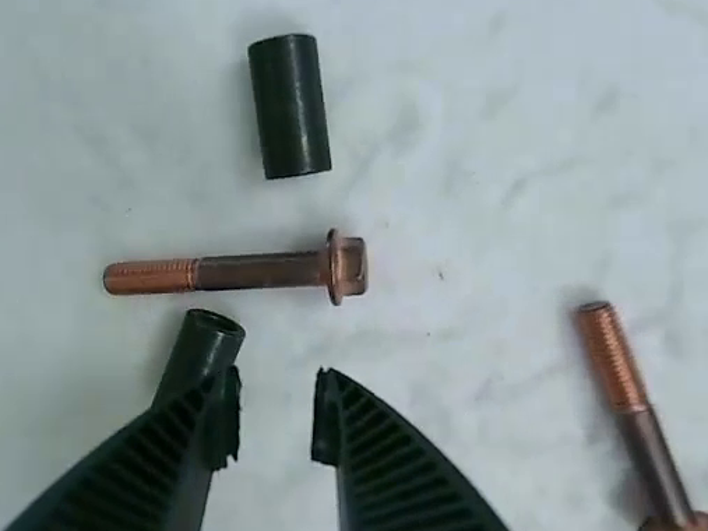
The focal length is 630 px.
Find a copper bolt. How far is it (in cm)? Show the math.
Pixel: (235, 268)
Edges: (106, 267), (366, 267)
Apparent span = 366 - 106 = 260 px
Physical span ≈ 7.6 cm
Depth = focal length · physical span / apparent span = 630 · 7.6 / 260 = 18.4 cm
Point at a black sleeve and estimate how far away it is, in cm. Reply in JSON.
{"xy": [203, 350], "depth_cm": 17.2}
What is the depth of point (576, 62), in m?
0.16
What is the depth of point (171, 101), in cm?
17.7
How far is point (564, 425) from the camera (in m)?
0.17
